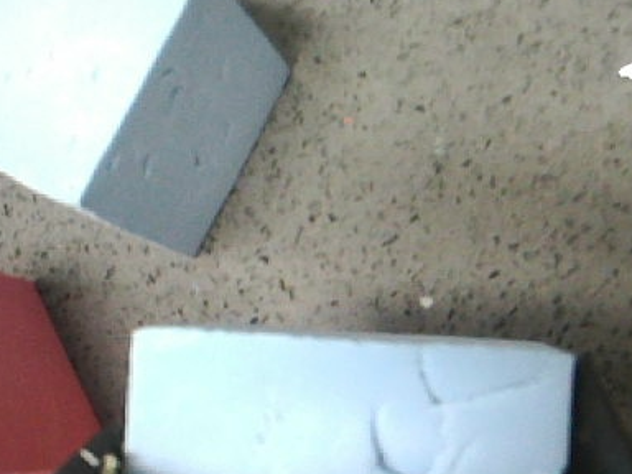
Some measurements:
Measured from the camera, the closer of the point at (315, 349) and the point at (487, 328) is the point at (315, 349).
Measured from the camera, the closer of the point at (474, 84) and the point at (525, 364) is the point at (525, 364).
Measured from the camera, the closer of the point at (206, 264) and the point at (606, 267) is the point at (606, 267).
The distance between the lens and the point at (486, 288) is 7.9 inches.
The straight-line distance between the point at (525, 364) and the point at (206, 264) is 5.5 inches.
